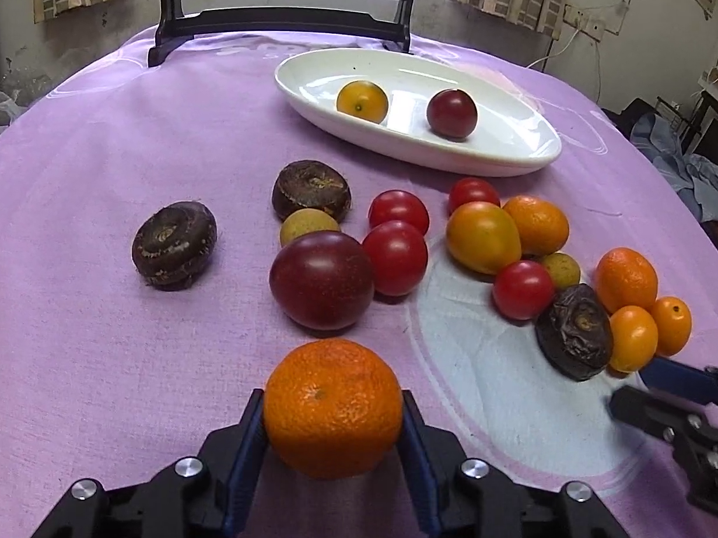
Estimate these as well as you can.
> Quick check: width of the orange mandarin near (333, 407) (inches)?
I'd put it at 1.6 inches.
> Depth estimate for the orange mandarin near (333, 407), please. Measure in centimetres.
Its depth is about 9.6 centimetres.
